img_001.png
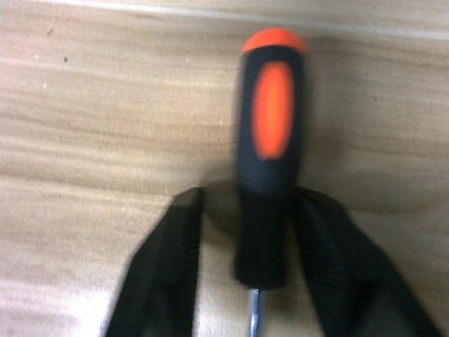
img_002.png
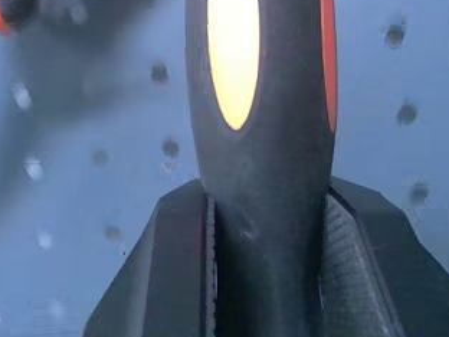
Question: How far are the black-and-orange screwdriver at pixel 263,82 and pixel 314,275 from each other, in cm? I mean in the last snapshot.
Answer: 3.0 centimetres.

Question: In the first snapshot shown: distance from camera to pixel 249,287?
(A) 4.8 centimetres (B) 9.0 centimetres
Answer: (B)

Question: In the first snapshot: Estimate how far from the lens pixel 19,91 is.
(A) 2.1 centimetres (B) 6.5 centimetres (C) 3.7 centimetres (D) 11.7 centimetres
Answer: (D)

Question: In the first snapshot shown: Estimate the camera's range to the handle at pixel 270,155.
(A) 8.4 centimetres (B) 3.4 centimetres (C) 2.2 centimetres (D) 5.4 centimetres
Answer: (A)

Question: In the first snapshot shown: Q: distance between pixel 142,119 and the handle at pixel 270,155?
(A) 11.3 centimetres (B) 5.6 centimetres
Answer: (B)

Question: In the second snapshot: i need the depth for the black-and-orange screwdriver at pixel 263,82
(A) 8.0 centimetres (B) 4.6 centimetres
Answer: (A)

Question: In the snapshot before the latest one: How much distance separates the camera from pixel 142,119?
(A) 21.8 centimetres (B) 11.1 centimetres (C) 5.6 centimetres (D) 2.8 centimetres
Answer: (B)

